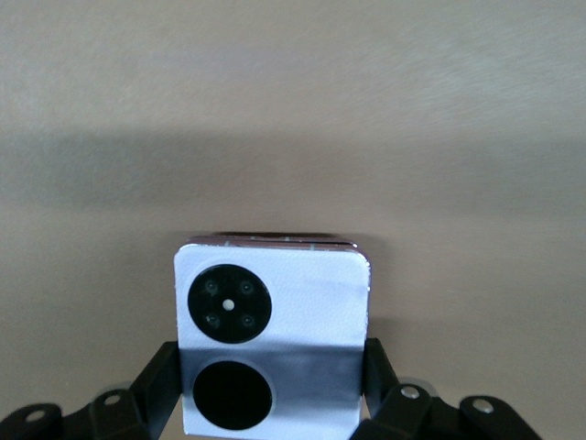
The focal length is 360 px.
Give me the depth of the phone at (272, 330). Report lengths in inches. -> That's 5.1 inches.
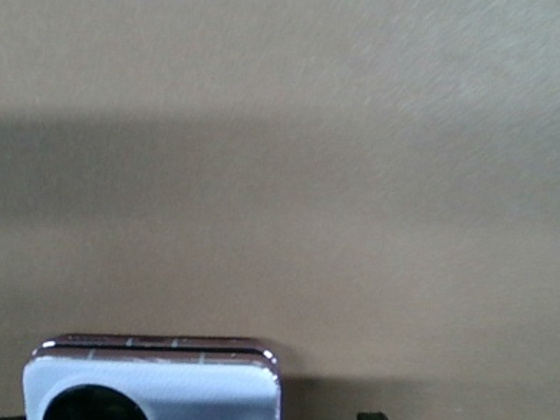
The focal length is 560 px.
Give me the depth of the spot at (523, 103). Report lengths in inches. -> That's 5.8 inches.
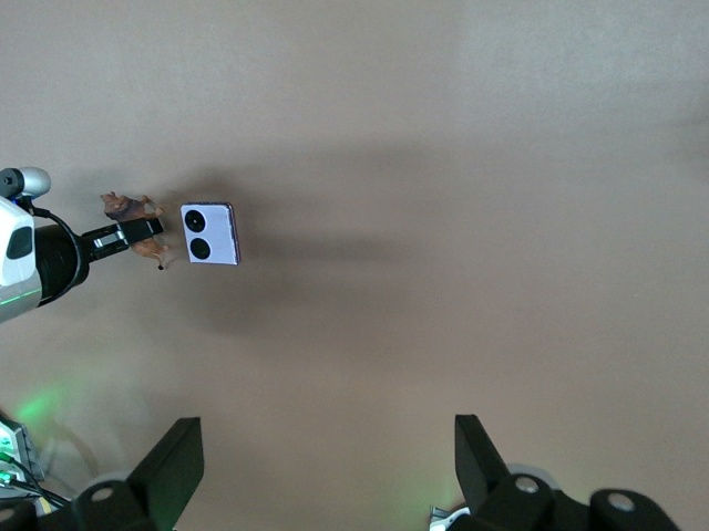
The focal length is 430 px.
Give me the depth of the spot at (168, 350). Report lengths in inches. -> That's 27.5 inches.
